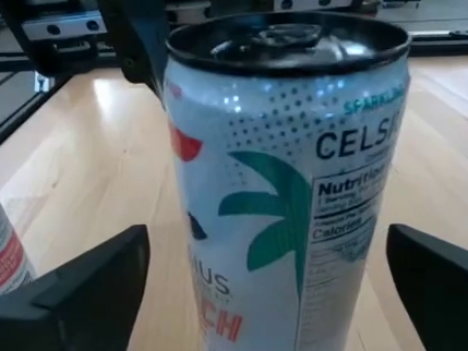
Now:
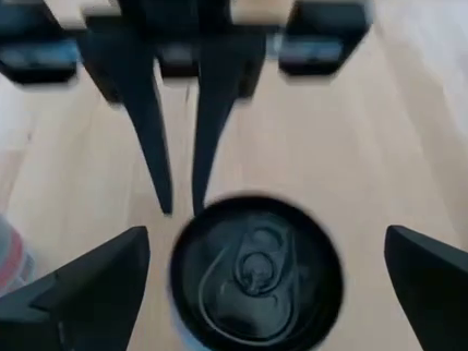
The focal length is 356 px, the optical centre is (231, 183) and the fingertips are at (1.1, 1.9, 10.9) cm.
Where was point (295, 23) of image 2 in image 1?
out of view
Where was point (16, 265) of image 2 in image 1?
[14, 271]
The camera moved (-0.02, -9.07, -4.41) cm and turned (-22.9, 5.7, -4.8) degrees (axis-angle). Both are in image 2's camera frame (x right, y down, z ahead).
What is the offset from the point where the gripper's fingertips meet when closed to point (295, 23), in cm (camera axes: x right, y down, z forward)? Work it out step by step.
Same point in image 1: out of view, so can't triangulate
Estimated depth ~ 16.6 cm
Right of the camera = (x - centre x) * depth / focal length = (295 - 231) * 16.6 / 356 = 3.0 cm
Down from the camera = (y - centre y) * depth / focal length = (23 - 183) * 16.6 / 356 = -7.5 cm
Offset = (right, down, depth) - fingertips = (3.0, -7.5, 16.6) - (1.1, 1.9, 10.9) = (1.9, -9.4, 5.7) cm
Between the fingers? no
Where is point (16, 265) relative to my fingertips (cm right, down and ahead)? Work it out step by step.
Same point in image 1: (14, 271)
Lens distortion: small
With the camera's turn undone = (14, 271) rotated by (22.9, -5.7, 4.8) degrees = (-37, 106)
Shift in y = 106 - 265 = -159 px
Pixels from centre = 106 - 183 = -77 px
Depth = (focal length * move down - pixels from centre * move ahead) / shift = (356 * (-9.07) - (-77) * (-4.41)) / (-159) = (-3228.92 - 339.57) / (-159) = -3568.49 / (-159) = 22.4 cm
Right of the camera ~ -13.6 cm
Down from the camera ~ 5.3 cm
Offset = (right, down, depth) - fingertips = (-13.6, 5.3, 22.4) - (1.1, 1.9, 10.9) = (-14.7, 3.4, 11.5) cm
Between the fingers? no
